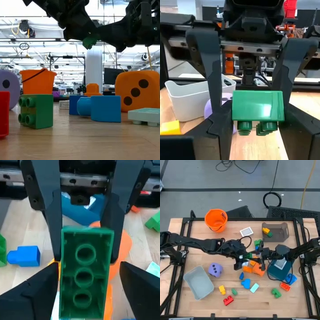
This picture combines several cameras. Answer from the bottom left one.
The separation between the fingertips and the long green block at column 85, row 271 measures 1 centimetre.
